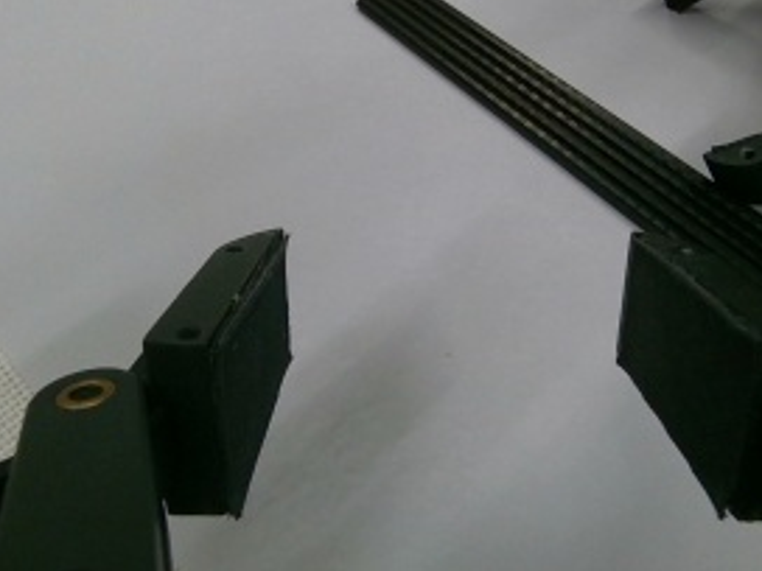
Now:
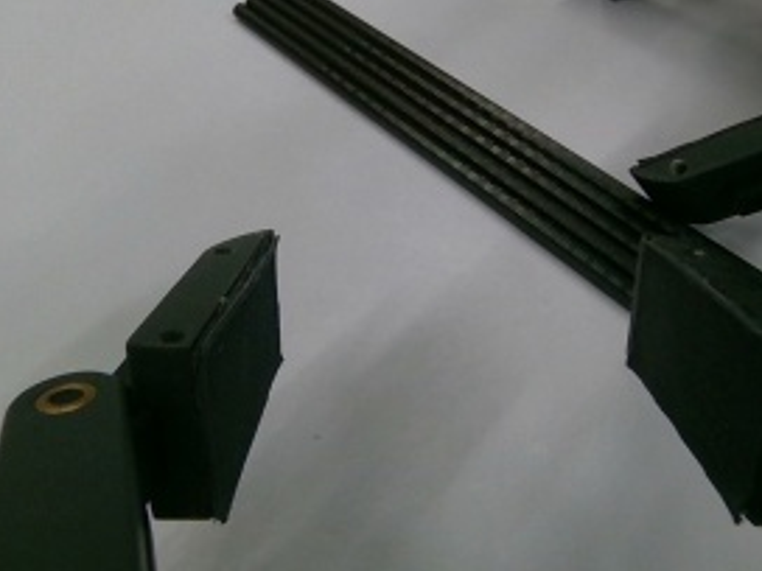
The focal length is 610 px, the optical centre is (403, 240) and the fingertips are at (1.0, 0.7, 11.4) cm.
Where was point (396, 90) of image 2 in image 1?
[498, 78]
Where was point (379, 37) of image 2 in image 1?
[481, 31]
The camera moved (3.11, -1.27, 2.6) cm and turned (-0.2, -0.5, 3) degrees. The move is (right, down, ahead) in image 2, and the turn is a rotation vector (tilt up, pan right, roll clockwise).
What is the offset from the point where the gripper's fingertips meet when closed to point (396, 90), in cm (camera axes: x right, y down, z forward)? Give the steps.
In image 1: (498, 78)
Lens distortion: small
Corrected for the turn = (498, 78) rotated by (0.2, 0.5, -3) degrees = (495, 71)
Shift in x = 495 - 396 = 99 px
Pixels from centre = 495 - 403 = 92 px
Depth = (focal length * move right - pixels from centre * move ahead) / shift = (610 * 3.11 - 92 * 2.6) / 99 = (1897.1 - 239.2) / 99 = 1657.9 / 99 = 16.7 cm
Right of the camera = (x - centre x) * depth / focal length = (396 - 403) * 16.7 / 610 = -0.2 cm
Down from the camera = (y - centre y) * depth / focal length = (90 - 240) * 16.7 / 610 = -4.1 cm
Offset = (right, down, depth) - fingertips = (-0.2, -4.1, 16.7) - (1.0, 0.7, 11.4) = (-1.2, -4.8, 5.3) cm
Between the fingers? no
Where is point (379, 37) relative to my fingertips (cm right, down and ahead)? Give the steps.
In image 1: (481, 31)
Lens distortion: small
Corrected for the turn = (481, 31) rotated by (0.2, 0.5, -3) degrees = (475, 24)
Shift in x = 475 - 379 = 96 px
Pixels from centre = 475 - 403 = 72 px
Depth = (focal length * move right - pixels from centre * move ahead) / shift = (610 * 3.11 - 72 * 2.6) / 96 = (1897.1 - 187.2) / 96 = 1709.9 / 96 = 17.8 cm
Right of the camera = (x - centre x) * depth / focal length = (379 - 403) * 17.8 / 610 = -0.7 cm
Down from the camera = (y - centre y) * depth / focal length = (37 - 240) * 17.8 / 610 = -5.9 cm
Offset = (right, down, depth) - fingertips = (-0.7, -5.9, 17.8) - (1.0, 0.7, 11.4) = (-1.7, -6.6, 6.4) cm
Between the fingers? no
